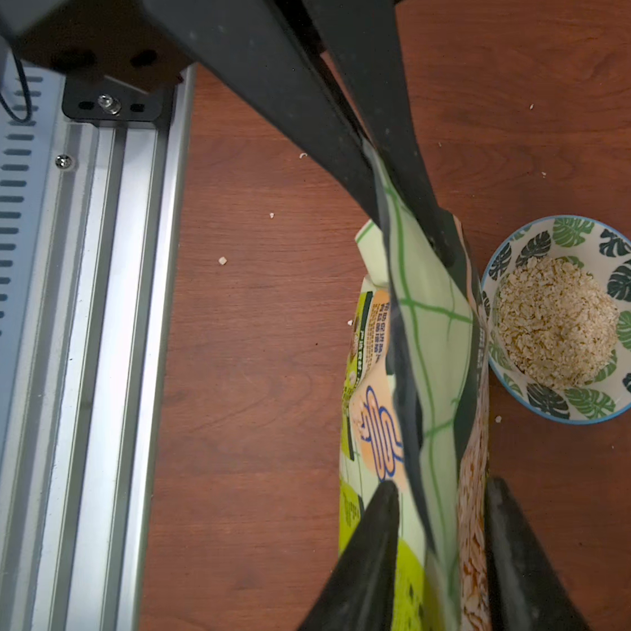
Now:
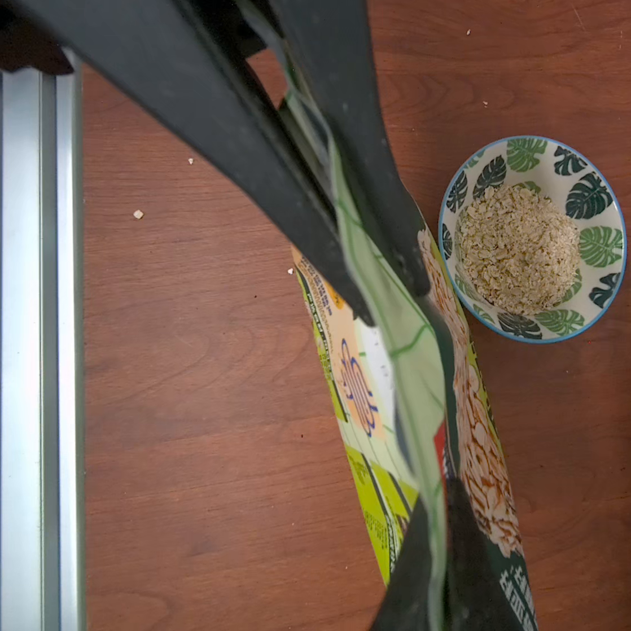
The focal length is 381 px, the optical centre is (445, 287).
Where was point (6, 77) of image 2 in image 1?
[129, 135]
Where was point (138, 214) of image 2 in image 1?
[222, 260]
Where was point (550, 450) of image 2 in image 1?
[590, 528]
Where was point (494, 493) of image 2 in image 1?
moved
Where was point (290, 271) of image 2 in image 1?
[350, 323]
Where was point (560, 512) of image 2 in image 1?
[598, 596]
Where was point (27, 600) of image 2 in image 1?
[90, 611]
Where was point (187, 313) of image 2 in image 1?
[255, 354]
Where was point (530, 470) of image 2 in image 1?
[569, 546]
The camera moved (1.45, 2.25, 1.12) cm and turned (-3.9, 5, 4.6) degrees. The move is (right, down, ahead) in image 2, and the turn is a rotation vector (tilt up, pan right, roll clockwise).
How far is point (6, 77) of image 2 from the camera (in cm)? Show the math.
Same point in image 1: (129, 135)
Lens distortion: small, but non-square pixels can throw off triangulation
Estimated depth: about 24.6 cm
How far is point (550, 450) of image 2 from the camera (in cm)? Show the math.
Same point in image 1: (590, 528)
Lens distortion: small, but non-square pixels can throw off triangulation
Estimated depth: about 28.2 cm
